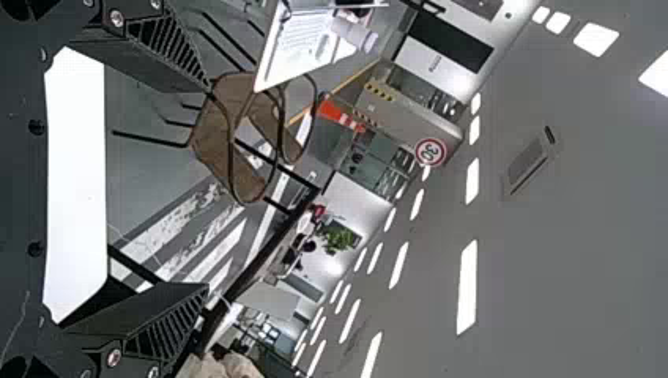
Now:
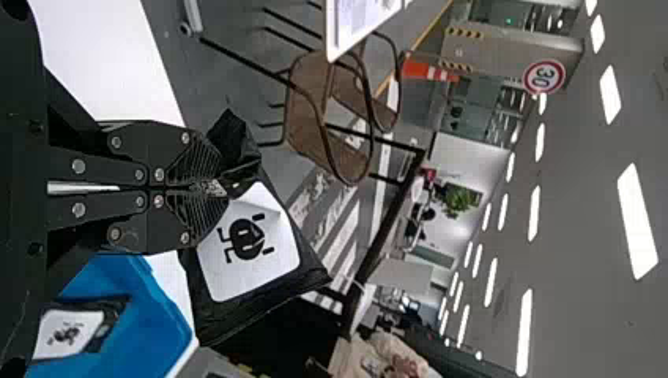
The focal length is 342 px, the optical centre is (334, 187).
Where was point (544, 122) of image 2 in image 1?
[424, 188]
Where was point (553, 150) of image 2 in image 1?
[425, 215]
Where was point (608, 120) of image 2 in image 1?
[467, 201]
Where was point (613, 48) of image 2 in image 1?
[482, 145]
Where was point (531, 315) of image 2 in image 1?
[376, 357]
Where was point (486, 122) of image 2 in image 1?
[379, 174]
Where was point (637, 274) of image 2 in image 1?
[458, 331]
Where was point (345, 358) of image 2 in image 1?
[193, 375]
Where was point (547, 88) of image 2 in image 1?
[431, 162]
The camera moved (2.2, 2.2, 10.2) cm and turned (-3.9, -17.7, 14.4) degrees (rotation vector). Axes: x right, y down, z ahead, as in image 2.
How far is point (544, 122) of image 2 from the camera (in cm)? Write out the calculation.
Same point in image 1: (424, 188)
Lens distortion: small
Corrected for the turn = (424, 188) rotated by (3.9, 17.7, -14.4) degrees = (545, 123)
Shift in x = 545 - 544 = 1 px, too small to triangulate
Estimated depth ≈ 775.4 cm
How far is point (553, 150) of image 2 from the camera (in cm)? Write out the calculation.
Same point in image 1: (425, 215)
Lens distortion: small
Corrected for the turn = (425, 215) rotated by (3.9, 17.7, -14.4) degrees = (553, 153)
Shift in y = 153 - 150 = 3 px, too small to triangulate
Estimated depth ≈ 635.8 cm
